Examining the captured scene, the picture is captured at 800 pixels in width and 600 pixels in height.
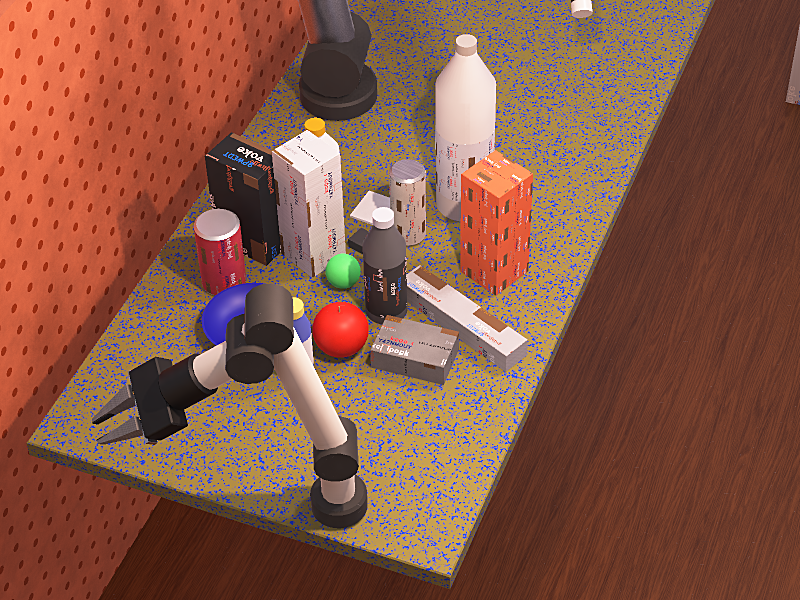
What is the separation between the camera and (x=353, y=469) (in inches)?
85.83

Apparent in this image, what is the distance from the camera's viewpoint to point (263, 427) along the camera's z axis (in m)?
2.381

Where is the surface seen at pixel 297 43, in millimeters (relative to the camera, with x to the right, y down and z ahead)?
(-205, -512, 3474)

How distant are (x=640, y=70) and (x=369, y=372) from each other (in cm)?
80.0

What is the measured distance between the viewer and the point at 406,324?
2458 mm

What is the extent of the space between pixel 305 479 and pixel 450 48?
94.5 centimetres

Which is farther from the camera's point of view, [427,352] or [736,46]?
[736,46]

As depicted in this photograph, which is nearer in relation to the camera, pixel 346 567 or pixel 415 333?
pixel 415 333

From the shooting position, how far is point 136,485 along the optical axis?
2340 millimetres

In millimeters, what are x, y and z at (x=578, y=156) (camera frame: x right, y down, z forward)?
(283, -227, 2756)

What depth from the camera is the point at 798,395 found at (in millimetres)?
3564

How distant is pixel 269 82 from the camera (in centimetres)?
338.7

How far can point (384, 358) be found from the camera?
2.429 m

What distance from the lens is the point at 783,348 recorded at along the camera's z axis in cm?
365.5

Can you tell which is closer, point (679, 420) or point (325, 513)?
point (325, 513)

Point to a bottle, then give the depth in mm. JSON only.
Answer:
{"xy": [384, 268], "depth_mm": 2427}

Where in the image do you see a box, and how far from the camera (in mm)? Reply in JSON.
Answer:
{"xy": [495, 222], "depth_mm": 2444}

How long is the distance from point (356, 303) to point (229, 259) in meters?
0.196

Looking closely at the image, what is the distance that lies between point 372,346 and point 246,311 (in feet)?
1.459
